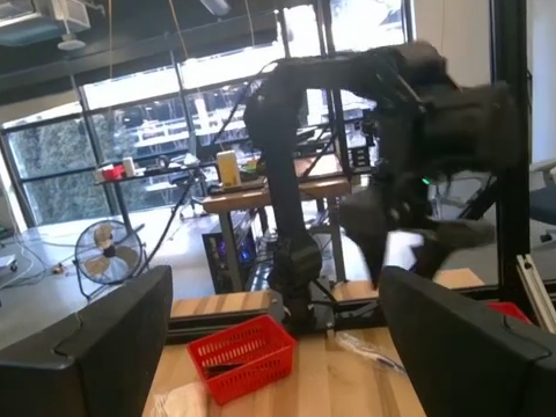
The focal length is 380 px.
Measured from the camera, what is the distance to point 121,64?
171.44 inches

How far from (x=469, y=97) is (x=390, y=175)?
0.332 feet

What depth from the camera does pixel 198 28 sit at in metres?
4.24

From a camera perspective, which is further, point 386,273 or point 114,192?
point 114,192

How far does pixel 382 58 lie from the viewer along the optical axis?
1.297 feet

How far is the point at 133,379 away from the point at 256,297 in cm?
78.3

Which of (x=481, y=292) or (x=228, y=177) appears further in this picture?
(x=228, y=177)

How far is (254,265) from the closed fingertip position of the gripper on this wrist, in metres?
2.52

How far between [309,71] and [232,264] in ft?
5.71

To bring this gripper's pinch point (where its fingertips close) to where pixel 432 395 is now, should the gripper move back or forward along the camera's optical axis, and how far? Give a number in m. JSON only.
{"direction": "back", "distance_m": 0.026}

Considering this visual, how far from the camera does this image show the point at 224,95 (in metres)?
4.40

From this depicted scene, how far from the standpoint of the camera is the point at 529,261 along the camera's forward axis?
0.62 meters

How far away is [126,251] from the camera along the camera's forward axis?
326.0 cm

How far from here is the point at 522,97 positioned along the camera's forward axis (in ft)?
1.81

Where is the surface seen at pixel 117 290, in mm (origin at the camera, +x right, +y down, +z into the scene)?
(-35, 18, 79)

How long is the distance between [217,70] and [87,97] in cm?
166.9

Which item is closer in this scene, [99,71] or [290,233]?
[290,233]

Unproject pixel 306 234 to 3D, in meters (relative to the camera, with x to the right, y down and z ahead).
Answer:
(0.048, 0.045, 0.657)

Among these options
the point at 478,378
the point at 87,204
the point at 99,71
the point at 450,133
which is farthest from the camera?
the point at 87,204

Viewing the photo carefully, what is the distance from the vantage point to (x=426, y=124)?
14.89 inches

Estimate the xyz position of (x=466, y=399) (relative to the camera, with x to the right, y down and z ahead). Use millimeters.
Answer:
(36, 36, 73)

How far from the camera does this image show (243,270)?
2.31 m

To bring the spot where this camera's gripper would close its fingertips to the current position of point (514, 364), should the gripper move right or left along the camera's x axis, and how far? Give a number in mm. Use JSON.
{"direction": "right", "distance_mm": 36}

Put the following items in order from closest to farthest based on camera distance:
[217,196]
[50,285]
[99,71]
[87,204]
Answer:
[217,196] → [50,285] → [99,71] → [87,204]

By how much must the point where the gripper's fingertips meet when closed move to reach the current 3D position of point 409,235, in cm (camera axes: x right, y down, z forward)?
(13.7, 0.9, 29.8)

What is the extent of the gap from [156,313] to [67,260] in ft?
14.82

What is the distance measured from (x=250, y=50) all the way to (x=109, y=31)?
169.5 centimetres
